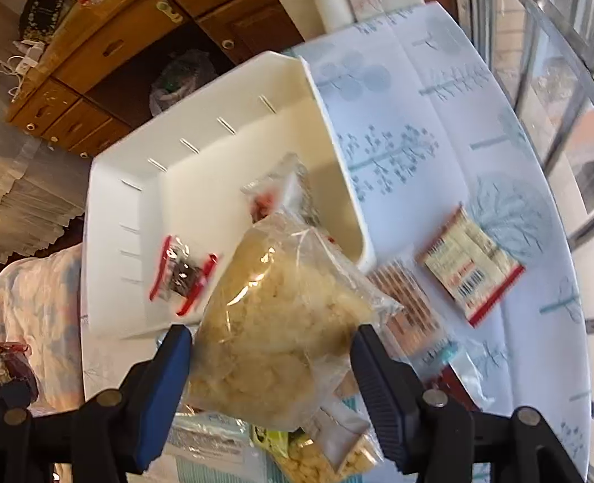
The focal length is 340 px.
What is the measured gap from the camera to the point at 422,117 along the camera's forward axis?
0.32m

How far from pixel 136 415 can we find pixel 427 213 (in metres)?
0.29

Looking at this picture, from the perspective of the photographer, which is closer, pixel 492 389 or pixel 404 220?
pixel 492 389

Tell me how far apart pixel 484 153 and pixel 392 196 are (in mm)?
106

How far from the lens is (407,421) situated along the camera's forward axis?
7.1 cm

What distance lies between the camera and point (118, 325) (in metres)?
0.36

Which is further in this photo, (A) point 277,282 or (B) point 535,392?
(B) point 535,392

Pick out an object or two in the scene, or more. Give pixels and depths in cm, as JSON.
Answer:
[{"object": "pale yellow snack bag", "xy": [287, 321], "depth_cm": 11.9}]

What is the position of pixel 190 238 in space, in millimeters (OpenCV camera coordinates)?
(-131, -4, 402)

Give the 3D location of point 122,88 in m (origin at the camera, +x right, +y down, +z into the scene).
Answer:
(-0.663, -0.597, 1.088)

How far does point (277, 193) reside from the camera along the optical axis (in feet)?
1.01

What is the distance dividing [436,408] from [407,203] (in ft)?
0.85

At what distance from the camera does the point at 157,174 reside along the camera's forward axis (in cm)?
45.4

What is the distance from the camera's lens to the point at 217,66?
1257 mm

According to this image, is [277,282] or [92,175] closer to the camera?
[277,282]

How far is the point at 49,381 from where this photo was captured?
64.0 centimetres

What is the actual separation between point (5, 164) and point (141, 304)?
119.6cm

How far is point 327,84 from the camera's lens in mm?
379
